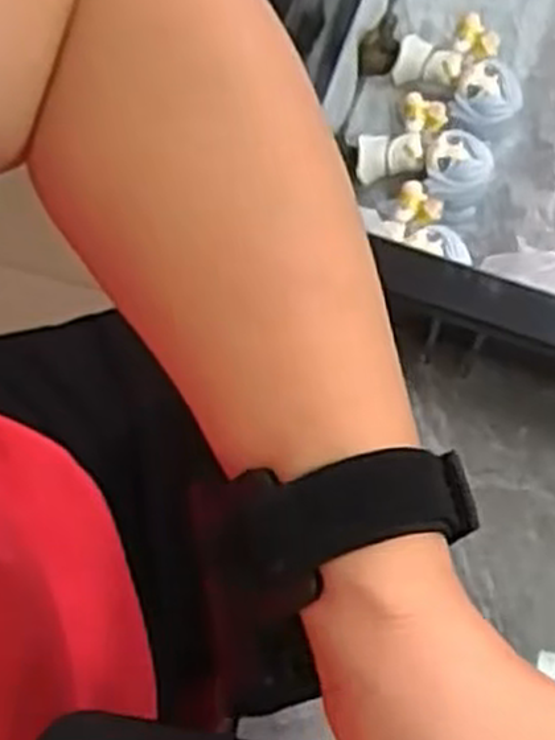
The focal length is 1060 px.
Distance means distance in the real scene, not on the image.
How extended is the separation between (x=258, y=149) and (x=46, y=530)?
0.245 meters

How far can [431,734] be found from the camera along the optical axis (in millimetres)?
212

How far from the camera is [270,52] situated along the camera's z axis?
290mm

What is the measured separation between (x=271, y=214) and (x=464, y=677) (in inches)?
4.68

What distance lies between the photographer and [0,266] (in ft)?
4.291

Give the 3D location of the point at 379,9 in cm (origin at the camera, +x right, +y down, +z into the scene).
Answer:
(4.0, -13.6, 41.4)

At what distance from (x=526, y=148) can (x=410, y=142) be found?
4.9 centimetres

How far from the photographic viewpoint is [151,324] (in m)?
0.291

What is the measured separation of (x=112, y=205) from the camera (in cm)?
28.0

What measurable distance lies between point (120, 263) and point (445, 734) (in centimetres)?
14.9

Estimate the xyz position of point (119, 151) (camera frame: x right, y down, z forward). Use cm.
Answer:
(-3.8, -5.3, 27.1)

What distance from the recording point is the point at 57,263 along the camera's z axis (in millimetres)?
1297

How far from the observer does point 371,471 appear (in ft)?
0.791

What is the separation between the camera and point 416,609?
227mm

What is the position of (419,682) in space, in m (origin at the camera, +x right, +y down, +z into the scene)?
(0.030, 0.066, 0.218)

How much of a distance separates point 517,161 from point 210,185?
0.184 meters

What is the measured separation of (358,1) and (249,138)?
6.44 inches

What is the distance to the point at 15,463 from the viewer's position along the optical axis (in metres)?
0.480
